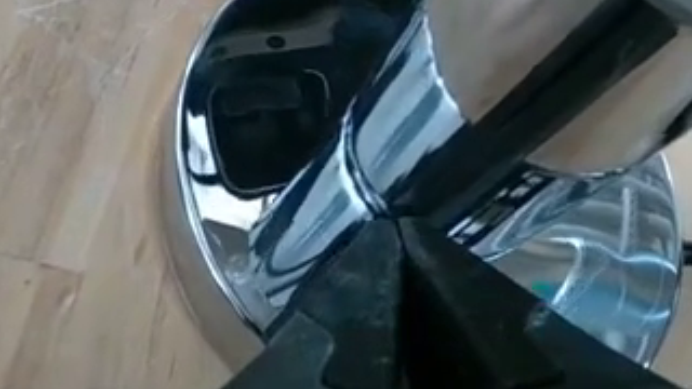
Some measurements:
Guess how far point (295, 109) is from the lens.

11 cm

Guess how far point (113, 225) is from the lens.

10 cm

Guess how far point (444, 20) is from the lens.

9 cm

